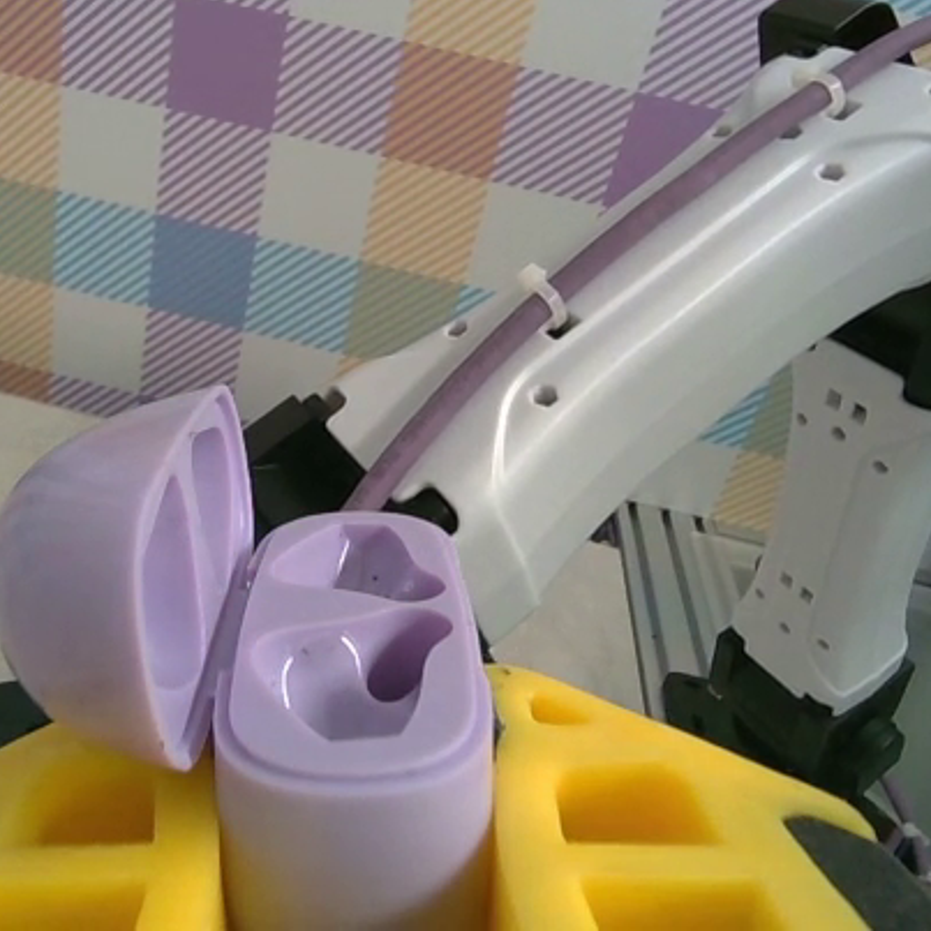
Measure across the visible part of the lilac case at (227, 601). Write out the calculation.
Actual span ≈ 4.4 cm
Opposite edges: (81, 437), (484, 891)
Span in the image = √((484 − 81)² + (891 − 437)²) = 607 px
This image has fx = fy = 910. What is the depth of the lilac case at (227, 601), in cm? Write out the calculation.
Distance = focal length × actual span / span in the image = 910 × 4.4 / 607 = 6.6 cm
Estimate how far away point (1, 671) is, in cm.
52.1
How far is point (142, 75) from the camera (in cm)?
71.5
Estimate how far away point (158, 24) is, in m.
0.695
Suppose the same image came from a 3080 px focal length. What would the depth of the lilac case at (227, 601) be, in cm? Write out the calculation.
Distance = focal length × actual span / span in the image = 3080 × 4.4 / 607 = 22.3 cm
